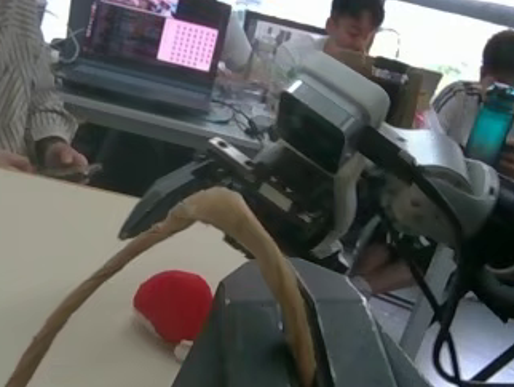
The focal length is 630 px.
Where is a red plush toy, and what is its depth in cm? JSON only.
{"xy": [171, 303], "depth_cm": 45.6}
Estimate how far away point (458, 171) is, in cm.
37.2
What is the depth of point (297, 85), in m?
0.32
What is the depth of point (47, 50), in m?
1.06
